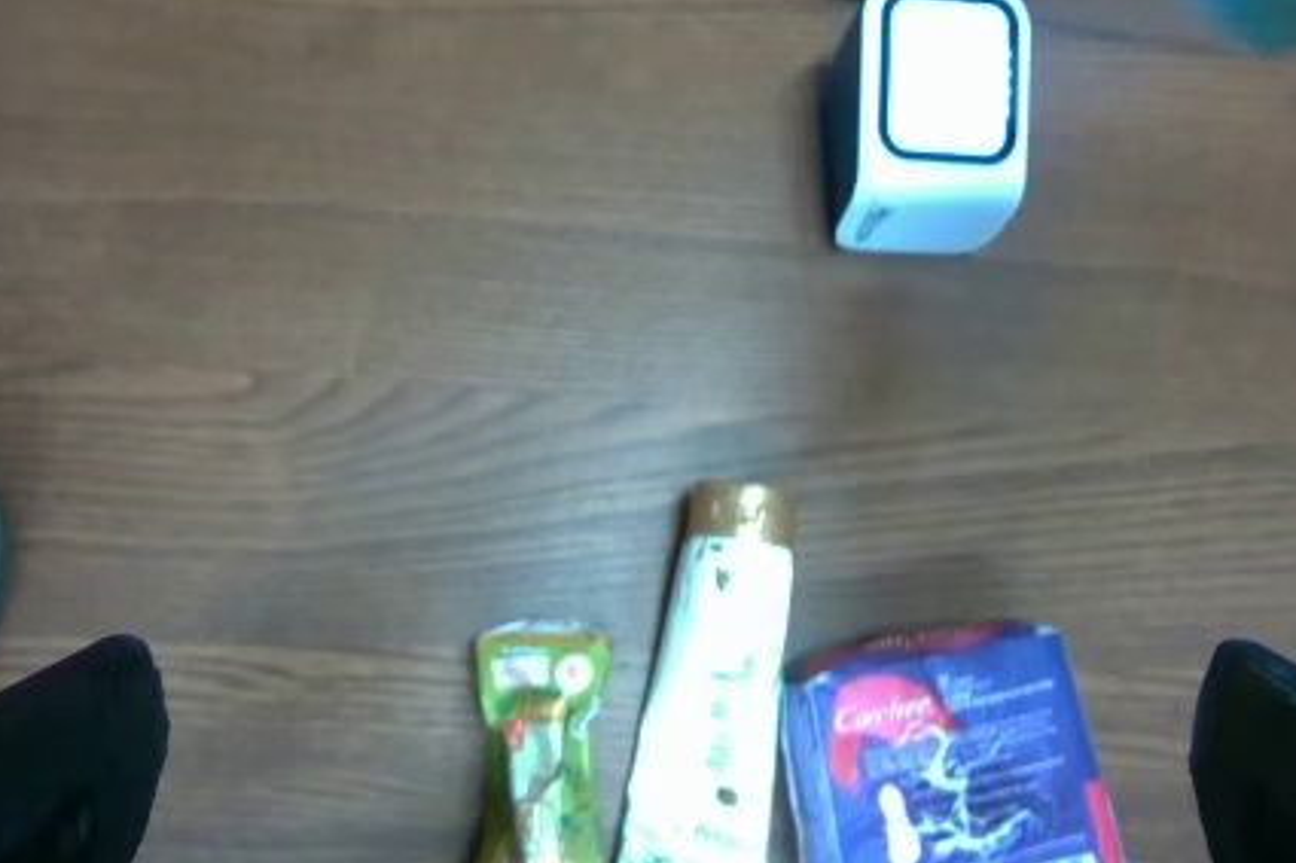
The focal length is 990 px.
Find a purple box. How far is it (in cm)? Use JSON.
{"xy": [949, 797], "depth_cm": 39.7}
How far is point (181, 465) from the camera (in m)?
0.45
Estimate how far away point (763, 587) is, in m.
0.43
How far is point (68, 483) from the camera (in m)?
0.43
